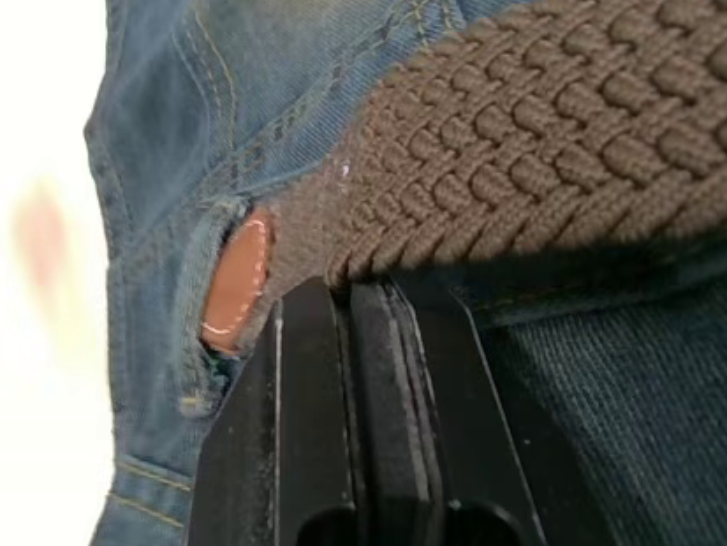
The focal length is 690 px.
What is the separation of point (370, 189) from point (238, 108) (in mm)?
110

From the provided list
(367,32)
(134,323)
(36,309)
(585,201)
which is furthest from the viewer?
(36,309)

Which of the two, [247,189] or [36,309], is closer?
[247,189]

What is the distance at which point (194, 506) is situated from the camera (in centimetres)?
6.4

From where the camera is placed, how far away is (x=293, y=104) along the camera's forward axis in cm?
16.6

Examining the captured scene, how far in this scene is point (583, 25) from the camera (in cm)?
7.7

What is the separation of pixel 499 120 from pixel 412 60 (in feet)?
0.112

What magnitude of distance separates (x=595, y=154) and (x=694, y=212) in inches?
0.43

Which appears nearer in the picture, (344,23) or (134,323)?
(344,23)

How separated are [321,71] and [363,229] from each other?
86mm

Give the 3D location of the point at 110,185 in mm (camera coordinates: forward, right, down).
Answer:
(255, -97, -33)

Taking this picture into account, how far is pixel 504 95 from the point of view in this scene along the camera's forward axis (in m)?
0.079

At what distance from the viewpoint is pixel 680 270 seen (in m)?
0.075

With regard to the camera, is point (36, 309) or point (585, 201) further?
point (36, 309)

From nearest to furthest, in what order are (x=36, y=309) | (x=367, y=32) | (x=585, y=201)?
1. (x=585, y=201)
2. (x=367, y=32)
3. (x=36, y=309)

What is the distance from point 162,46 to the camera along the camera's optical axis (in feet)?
0.761

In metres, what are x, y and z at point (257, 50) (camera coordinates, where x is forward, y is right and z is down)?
(0.186, -0.029, -0.062)

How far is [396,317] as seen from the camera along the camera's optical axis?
0.071 metres

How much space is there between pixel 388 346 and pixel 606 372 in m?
0.031

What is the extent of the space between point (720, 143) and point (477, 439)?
0.114 feet

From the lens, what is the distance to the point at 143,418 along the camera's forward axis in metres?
0.198

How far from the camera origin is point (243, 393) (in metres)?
0.070

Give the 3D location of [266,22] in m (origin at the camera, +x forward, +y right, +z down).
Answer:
(0.186, -0.027, -0.069)
